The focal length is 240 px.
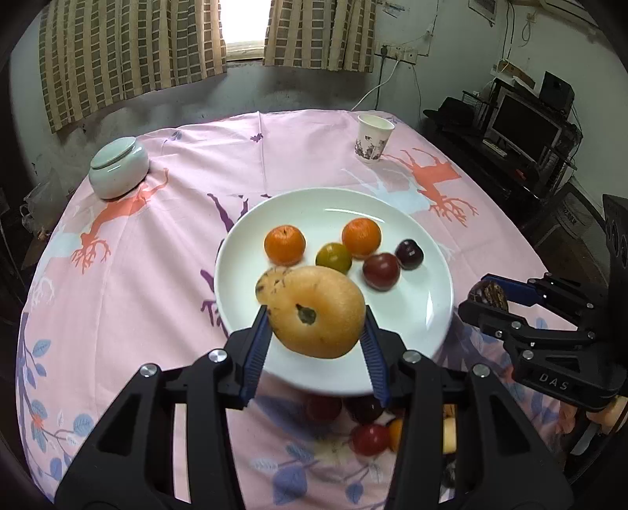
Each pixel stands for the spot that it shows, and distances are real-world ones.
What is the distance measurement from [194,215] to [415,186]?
368 millimetres

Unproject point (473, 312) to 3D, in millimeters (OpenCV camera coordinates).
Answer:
(112, 44, 138)

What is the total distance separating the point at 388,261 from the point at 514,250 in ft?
0.912

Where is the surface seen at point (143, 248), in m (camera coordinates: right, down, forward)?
(-0.234, -0.001, 0.271)

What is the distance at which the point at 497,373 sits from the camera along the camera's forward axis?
191 millimetres

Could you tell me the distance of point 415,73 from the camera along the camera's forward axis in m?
0.946

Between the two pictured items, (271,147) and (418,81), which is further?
(418,81)

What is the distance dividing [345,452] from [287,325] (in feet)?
0.512

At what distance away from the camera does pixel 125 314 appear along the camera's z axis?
0.684 feet

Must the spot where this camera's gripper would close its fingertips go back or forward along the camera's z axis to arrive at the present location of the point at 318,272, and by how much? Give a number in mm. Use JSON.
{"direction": "back", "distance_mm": 23}

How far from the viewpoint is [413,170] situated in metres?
0.430

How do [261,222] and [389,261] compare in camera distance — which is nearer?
[389,261]

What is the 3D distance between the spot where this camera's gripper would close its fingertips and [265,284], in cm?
9.5

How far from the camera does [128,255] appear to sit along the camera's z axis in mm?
261

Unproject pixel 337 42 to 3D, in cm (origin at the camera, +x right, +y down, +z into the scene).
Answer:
(8.9, -76.8, 65.0)

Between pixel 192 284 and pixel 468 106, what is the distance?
1.381 metres

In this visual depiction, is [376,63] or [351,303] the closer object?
[351,303]

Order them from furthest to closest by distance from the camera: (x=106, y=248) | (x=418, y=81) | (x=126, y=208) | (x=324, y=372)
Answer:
(x=418, y=81) → (x=126, y=208) → (x=106, y=248) → (x=324, y=372)

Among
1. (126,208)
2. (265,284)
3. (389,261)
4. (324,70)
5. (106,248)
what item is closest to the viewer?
(265,284)

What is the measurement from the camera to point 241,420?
16.3cm

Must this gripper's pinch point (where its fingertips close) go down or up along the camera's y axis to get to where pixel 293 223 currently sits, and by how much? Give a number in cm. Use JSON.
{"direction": "up", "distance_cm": 6.7}

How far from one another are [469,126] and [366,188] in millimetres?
1065

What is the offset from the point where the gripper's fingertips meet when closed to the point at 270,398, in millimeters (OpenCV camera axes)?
(-38, 96, 49)

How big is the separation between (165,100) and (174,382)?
114.9cm

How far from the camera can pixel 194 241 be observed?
287 mm

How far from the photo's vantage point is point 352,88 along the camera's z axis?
958mm

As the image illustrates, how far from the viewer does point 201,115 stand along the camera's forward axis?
34.36 inches
